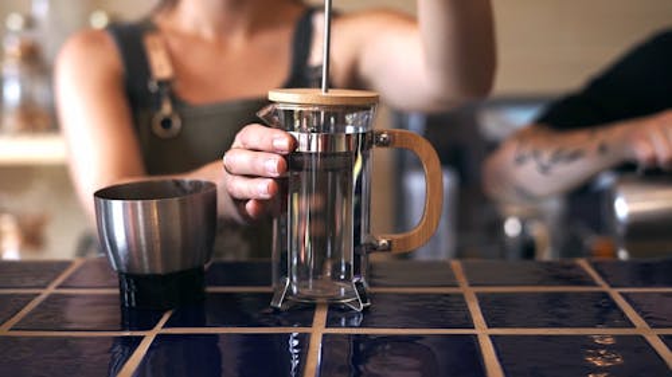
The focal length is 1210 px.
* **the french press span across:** 0.130 m
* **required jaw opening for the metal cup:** 0.092 m
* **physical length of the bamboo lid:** 0.083 m
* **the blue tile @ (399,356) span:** 0.118 m
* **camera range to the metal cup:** 0.968 m
